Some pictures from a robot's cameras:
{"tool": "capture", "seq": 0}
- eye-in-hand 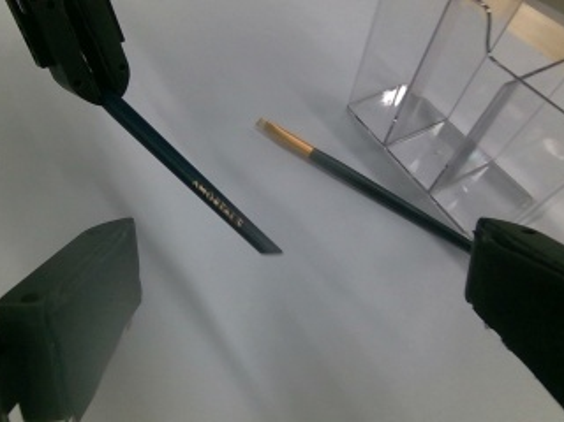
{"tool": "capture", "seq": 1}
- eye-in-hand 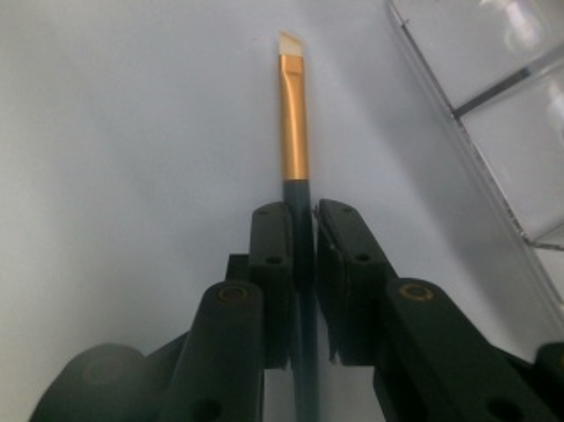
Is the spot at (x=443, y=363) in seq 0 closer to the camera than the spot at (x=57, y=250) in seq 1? No.
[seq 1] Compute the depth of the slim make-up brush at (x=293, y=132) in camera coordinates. Roughly 108 mm.
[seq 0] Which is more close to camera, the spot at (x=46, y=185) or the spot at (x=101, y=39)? The spot at (x=101, y=39).
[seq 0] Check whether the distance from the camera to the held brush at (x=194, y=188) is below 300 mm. Yes.
